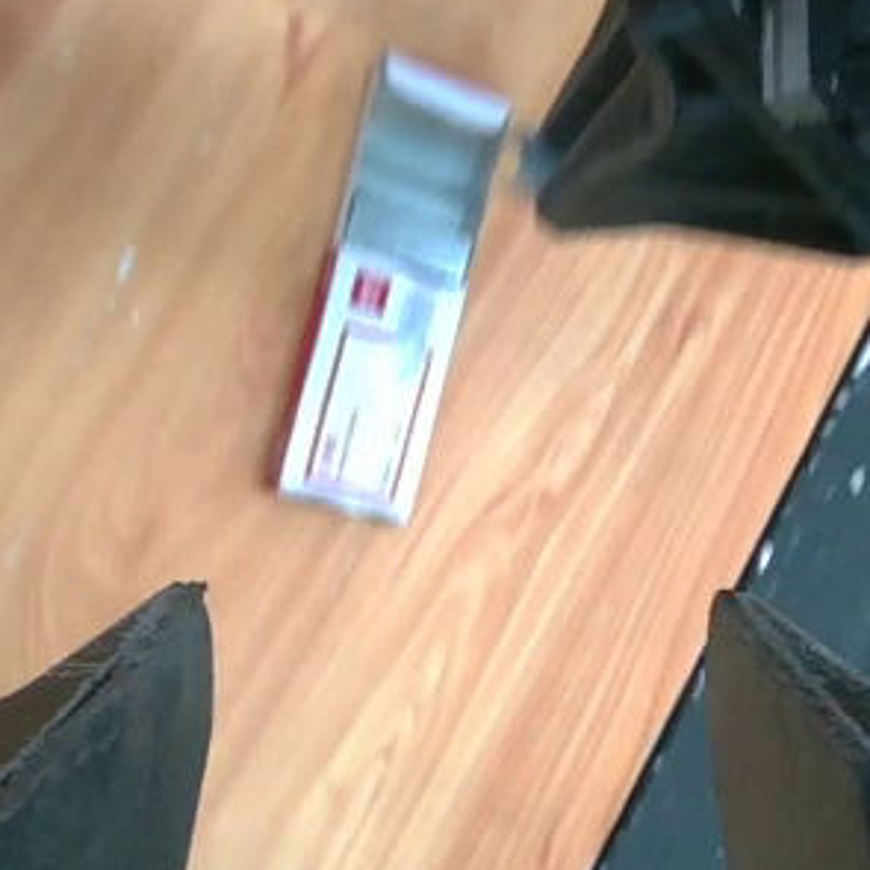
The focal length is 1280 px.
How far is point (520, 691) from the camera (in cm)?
38.1
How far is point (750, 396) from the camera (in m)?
0.408
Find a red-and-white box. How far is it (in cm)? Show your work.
Pixel: (432, 131)
Endpoints: (339, 504), (447, 75)
Apparent span = sqrt((447 - 339)^2 + (504 - 75)^2) = 442 px
Real span: about 12.1 cm
Distance from the camera = focal length * real span / apparent span = 1280 * 12.1 / 442 = 35.0 cm
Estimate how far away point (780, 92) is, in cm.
17.3
